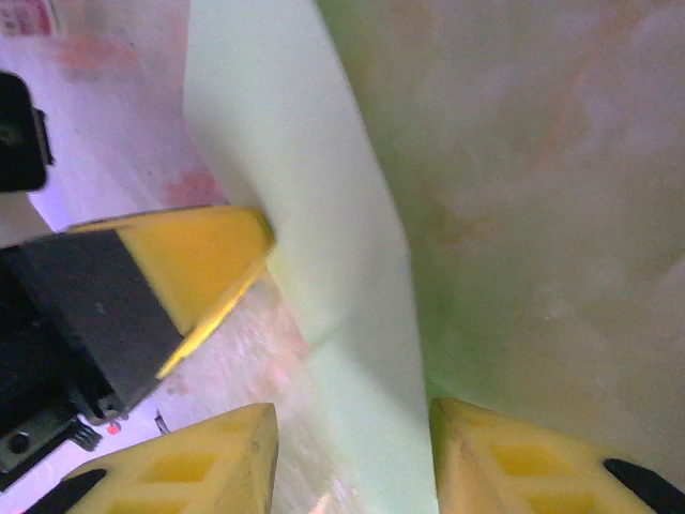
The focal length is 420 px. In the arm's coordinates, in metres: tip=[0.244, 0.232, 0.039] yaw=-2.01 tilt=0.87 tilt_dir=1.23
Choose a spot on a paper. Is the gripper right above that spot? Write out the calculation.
Paper: pixel (343, 268)
Going straight down, the gripper lands at: (432, 363)
Offset right in the image ≈ -0.034 m
Offset up in the image ≈ 0.015 m
Image right, in the arm's axes = (cos(yaw), sin(yaw)) = (cos(-2.01), sin(-2.01)) = (-0.425, -0.905)
Image up, in the arm's axes = (-sin(yaw), cos(yaw)) = (0.905, -0.425)
Move = offset right · image right + offset up · image up = -0.034 · (-0.425, -0.905) + 0.015 · (0.905, -0.425) = (0.028, 0.024) m
Goal = tip + move = (0.244, 0.232) + (0.028, 0.024) = (0.272, 0.256) m
Distance to move = √(0.028² + 0.024²) = 0.037 m
Lined up (within 0.02 m)? 0.037 ≥ 0.02, so no
